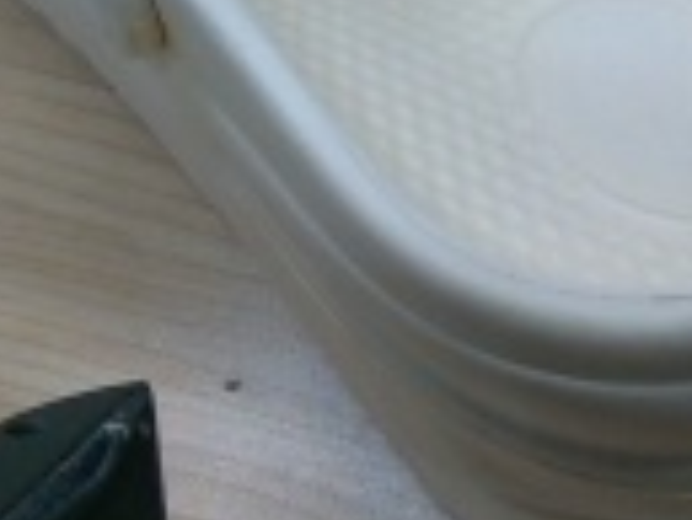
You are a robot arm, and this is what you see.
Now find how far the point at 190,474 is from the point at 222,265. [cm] About 3.4 centimeters.
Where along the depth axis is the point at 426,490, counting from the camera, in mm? 146 millimeters from the camera.
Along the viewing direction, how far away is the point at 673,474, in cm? Around 9.5 centimeters.
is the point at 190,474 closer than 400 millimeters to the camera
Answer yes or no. yes
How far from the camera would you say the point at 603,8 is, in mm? Its depth is about 140 millimeters.
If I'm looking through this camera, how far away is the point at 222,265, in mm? I'd say 181 millimeters.
